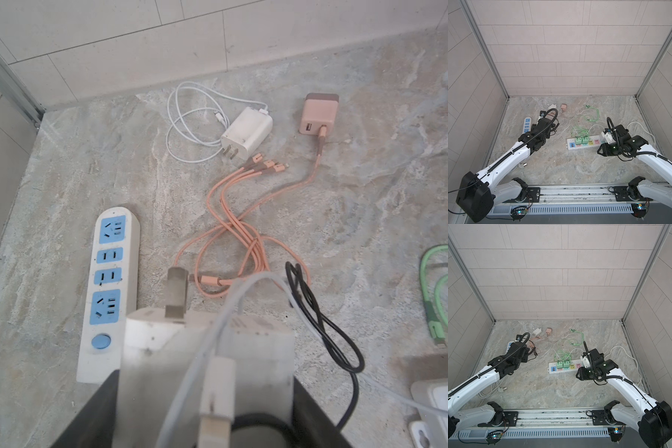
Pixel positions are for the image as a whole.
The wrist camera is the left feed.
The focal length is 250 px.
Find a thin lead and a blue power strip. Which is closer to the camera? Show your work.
Thin lead: pixel (356, 387), depth: about 22.4 cm
Blue power strip: pixel (88, 361), depth: about 25.7 cm
Depths: 22.4 < 25.7
Closer: thin lead
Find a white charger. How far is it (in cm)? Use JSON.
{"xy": [155, 337], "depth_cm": 7.2}
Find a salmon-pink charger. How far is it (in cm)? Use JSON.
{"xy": [320, 115], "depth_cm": 32.7}
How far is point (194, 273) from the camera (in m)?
0.29
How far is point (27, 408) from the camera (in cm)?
28.0
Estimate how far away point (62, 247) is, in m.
0.36
